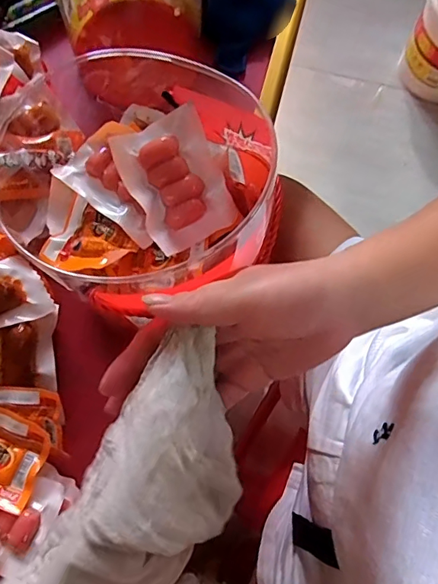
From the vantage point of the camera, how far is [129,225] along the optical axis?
32.5 centimetres

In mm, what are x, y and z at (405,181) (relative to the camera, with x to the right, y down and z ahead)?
(504, -298, 1280)

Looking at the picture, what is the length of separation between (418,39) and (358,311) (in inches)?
51.15

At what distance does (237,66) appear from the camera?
0.494m

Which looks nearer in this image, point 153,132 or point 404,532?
point 404,532

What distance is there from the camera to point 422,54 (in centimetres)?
127.6

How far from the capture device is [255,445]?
0.866 m

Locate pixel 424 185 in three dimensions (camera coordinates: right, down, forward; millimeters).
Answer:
(550, -286, 1272)

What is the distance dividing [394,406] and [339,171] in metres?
1.059

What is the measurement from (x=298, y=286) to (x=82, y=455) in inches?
9.58

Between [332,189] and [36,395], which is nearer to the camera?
[36,395]

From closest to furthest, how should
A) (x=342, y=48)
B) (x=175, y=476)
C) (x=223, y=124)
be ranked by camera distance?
1. (x=175, y=476)
2. (x=223, y=124)
3. (x=342, y=48)

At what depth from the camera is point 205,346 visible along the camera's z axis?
0.876 feet

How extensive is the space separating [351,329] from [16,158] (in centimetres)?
31.6

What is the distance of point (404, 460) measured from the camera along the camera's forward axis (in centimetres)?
29.6

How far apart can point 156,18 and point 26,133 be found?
0.596 ft

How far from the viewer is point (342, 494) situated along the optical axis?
14.11 inches

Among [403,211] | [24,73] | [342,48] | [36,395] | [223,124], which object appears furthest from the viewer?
[342,48]

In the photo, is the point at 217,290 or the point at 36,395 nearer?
the point at 217,290

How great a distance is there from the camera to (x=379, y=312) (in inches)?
11.89

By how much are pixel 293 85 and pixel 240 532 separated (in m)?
1.192

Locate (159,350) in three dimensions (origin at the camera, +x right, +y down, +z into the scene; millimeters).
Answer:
(-35, 34, 265)

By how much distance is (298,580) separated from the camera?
0.491 meters
